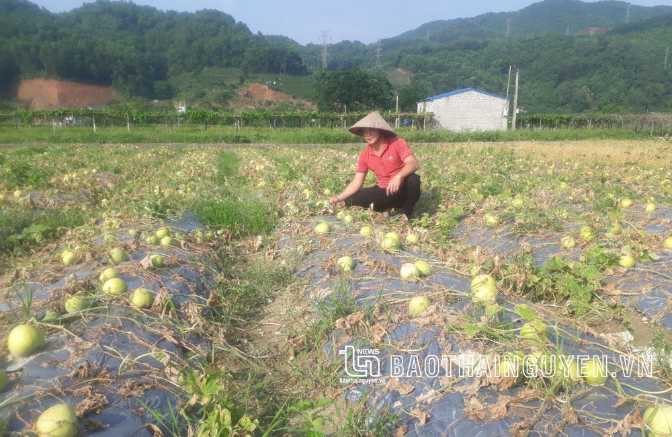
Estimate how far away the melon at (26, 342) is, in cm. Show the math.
Endpoints: (7, 340), (45, 340)
Physical size ≈ 21.1 cm
Size in pixels = 45 - 7 = 38 px
Focal length ≈ 380 px
Depth = focal length × physical size / size in pixels = 380 × 21.1 / 38 = 211.0 cm
